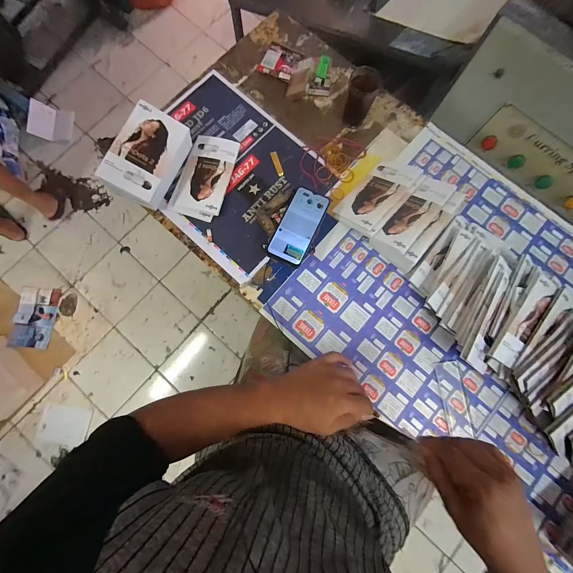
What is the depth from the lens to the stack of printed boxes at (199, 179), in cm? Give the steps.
Opposite edges: (218, 137), (190, 217)
Physical size across the view ≈ 18.6 cm
Size in the image = √((218 − 190)² + (217 − 137)²) = 85 px
Focal length ≈ 250 px
Depth = focal length × physical size ÷ size in the image = 250 × 18.6 ÷ 85 = 54.7 cm
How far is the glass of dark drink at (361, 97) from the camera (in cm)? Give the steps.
Opposite edges: (373, 68), (345, 125)
Physical size across the view ≈ 13.9 cm
Size in the image = √((373 − 345)² + (125 − 68)²) = 64 px
Depth = focal length × physical size ÷ size in the image = 250 × 13.9 ÷ 64 = 54.3 cm
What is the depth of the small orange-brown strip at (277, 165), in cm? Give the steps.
Opposite edges: (272, 151), (281, 176)
Physical size across the view ≈ 6.0 cm
Size in the image = √((281 − 272)² + (176 − 151)²) = 27 px
Depth = focal length × physical size ÷ size in the image = 250 × 6.0 ÷ 27 = 55.6 cm
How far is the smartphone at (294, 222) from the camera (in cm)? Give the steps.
Opposite edges: (315, 193), (281, 261)
Physical size across the view ≈ 15.0 cm
Size in the image = √((315 − 281)² + (261 − 193)²) = 76 px
Depth = focal length × physical size ÷ size in the image = 250 × 15.0 ÷ 76 = 49.3 cm
